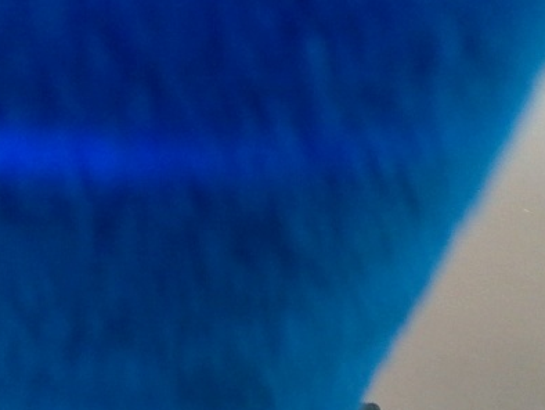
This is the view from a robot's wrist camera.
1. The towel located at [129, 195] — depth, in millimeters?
~89 millimeters.
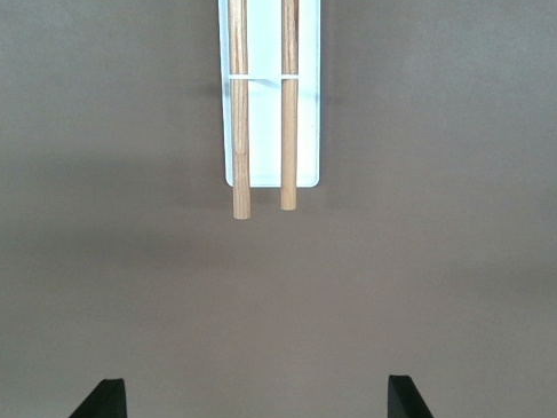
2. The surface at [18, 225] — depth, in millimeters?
~535 millimeters.
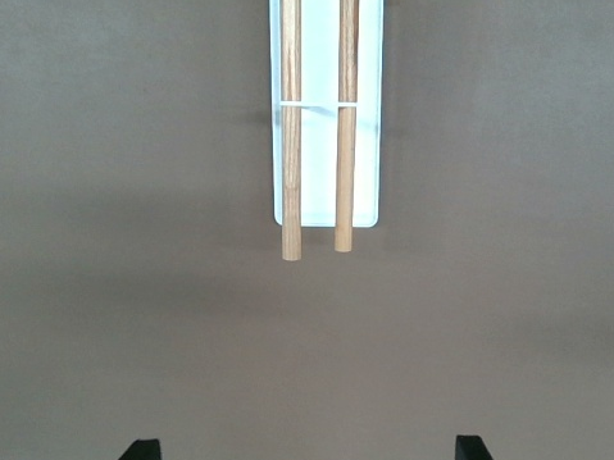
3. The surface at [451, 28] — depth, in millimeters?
~468 millimeters.
